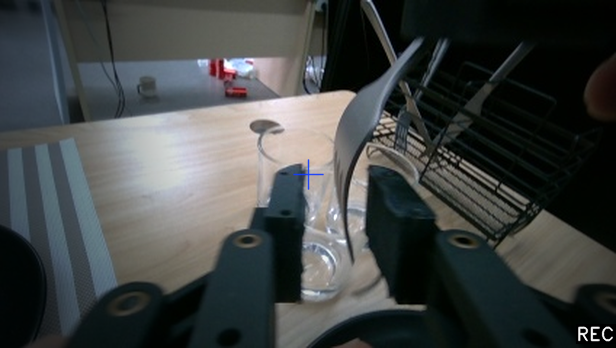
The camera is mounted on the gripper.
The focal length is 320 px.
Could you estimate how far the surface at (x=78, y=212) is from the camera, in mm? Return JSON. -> {"answer_mm": 287}
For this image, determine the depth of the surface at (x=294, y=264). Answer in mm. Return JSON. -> {"answer_mm": 83}
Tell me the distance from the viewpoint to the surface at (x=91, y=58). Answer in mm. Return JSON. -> {"answer_mm": 1304}
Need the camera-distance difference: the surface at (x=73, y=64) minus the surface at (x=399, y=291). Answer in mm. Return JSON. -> {"answer_mm": 1211}
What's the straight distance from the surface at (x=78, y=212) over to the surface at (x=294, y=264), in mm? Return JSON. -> {"answer_mm": 291}
